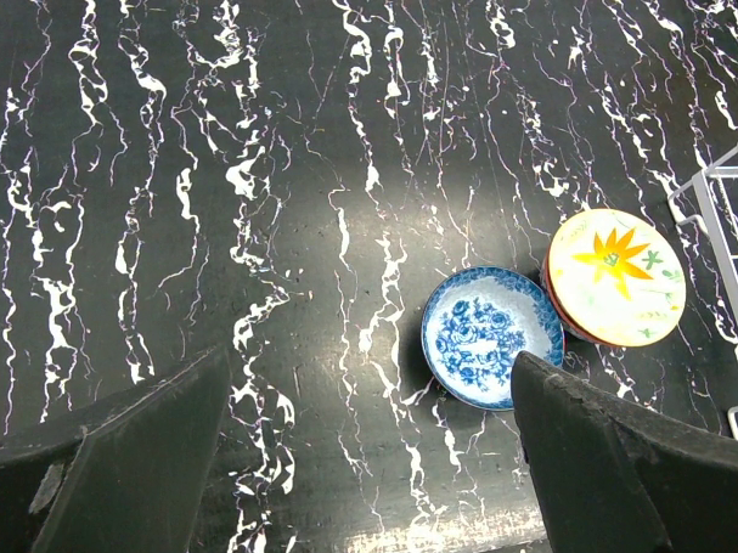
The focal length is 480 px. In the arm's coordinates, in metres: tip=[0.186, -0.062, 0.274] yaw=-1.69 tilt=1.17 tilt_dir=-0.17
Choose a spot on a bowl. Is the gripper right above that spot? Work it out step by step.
Bowl: pixel (486, 315)
Going straight down, the gripper lands at: (331, 407)
Error right in the picture ≈ 0.134 m
Error up in the picture ≈ 0.082 m
Picture right, in the arm's axes = (cos(yaw), sin(yaw)) = (cos(-1.69), sin(-1.69)) = (-0.119, -0.993)
Picture up, in the arm's axes = (-sin(yaw), cos(yaw)) = (0.993, -0.119)
Move = error right × picture right + error up × picture up = 0.134 × (-0.119, -0.993) + 0.082 × (0.993, -0.119) = (0.065, -0.143) m
New position = tip + move = (0.186, -0.062) + (0.065, -0.143) = (0.251, -0.205) m
Distance to move = √(0.065² + (-0.143)²) = 0.157 m
Lined up (within 0.02 m)? 0.157 ≥ 0.02, so no
